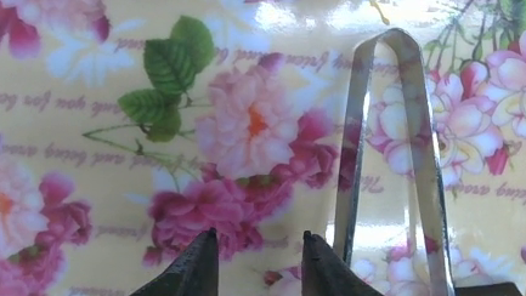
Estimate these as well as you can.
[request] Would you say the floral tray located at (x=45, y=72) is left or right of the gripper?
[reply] left
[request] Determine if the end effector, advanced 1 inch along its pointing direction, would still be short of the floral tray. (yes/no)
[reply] yes
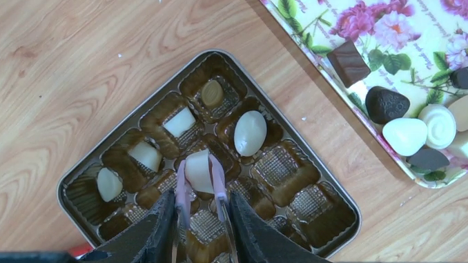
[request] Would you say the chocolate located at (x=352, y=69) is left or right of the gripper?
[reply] right
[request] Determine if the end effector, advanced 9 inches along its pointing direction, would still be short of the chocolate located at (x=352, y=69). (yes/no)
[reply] no
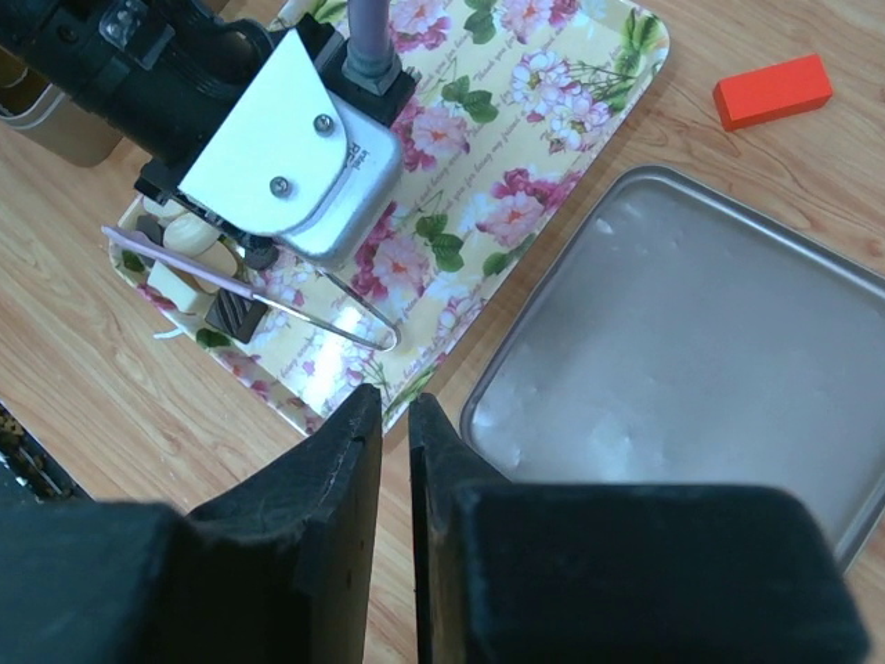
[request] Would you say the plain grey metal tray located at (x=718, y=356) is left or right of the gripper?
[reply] right
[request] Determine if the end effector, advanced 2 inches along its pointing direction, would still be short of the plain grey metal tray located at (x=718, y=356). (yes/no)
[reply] yes
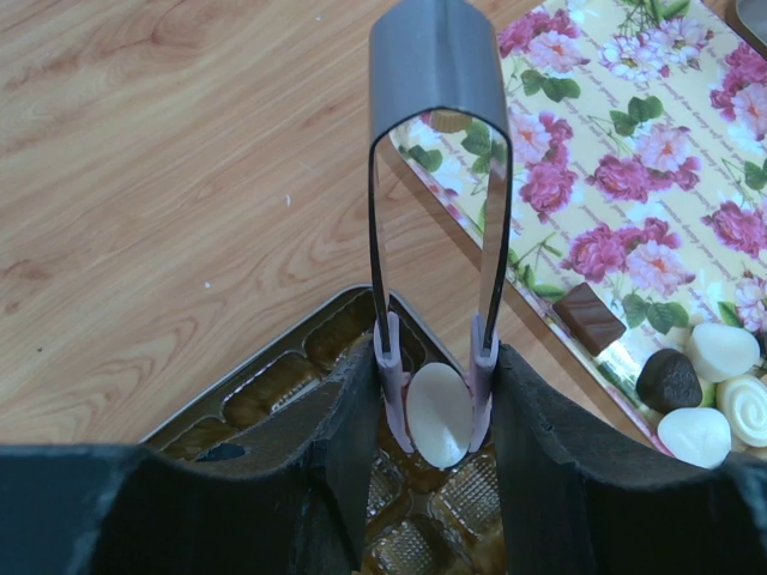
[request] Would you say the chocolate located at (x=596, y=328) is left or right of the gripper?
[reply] right
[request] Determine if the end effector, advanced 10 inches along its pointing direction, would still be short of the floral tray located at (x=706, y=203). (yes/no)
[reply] no
